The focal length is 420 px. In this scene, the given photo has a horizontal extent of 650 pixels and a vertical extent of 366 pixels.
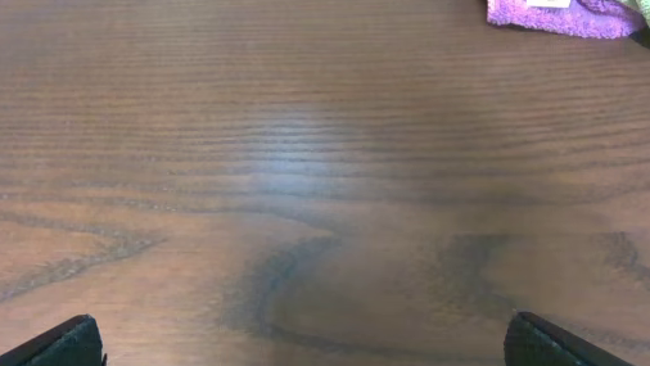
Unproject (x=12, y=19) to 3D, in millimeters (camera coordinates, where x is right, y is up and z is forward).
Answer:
(-190, 100, 241)

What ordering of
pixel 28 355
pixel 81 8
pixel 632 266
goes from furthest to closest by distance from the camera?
pixel 81 8
pixel 632 266
pixel 28 355

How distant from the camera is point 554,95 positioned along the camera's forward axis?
0.238m

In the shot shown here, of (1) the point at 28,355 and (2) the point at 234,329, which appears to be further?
(2) the point at 234,329

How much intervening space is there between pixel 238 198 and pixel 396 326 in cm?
9.2

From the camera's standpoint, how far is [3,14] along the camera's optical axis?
24.3 cm

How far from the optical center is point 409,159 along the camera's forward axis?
21.3cm

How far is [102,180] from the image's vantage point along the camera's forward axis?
197 mm

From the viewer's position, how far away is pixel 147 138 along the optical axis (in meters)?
0.210

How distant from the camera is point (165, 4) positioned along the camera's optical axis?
254 mm

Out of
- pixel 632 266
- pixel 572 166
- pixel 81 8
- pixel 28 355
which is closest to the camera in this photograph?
pixel 28 355

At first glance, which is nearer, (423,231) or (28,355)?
(28,355)

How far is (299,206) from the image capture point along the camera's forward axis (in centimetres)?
19.8

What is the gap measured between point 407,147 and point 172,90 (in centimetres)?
13.0

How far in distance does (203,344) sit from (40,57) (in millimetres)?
191

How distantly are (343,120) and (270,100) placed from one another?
0.041m

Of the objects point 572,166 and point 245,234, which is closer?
point 245,234

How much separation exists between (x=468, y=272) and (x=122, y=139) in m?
0.180

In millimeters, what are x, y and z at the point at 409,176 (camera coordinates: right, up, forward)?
(41, 3, 209)

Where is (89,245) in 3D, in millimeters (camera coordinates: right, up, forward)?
(-108, -29, 182)

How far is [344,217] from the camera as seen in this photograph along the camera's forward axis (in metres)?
0.197

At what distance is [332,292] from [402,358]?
3.9cm

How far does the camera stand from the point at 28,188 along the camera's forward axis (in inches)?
7.60
